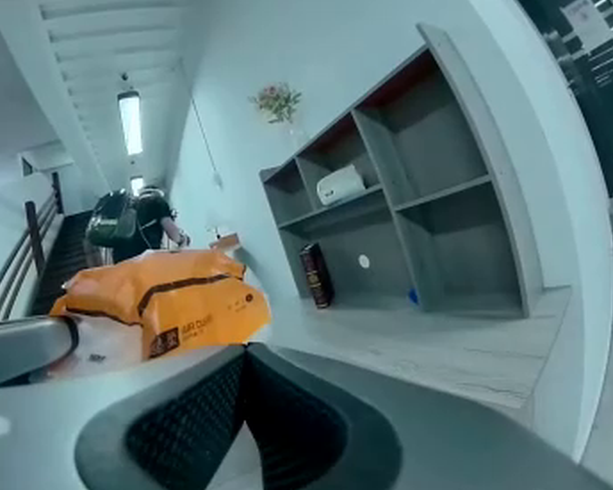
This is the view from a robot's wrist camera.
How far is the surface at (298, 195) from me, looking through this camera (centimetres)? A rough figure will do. 119
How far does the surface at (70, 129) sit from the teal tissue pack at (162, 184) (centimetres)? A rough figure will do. Not visible.
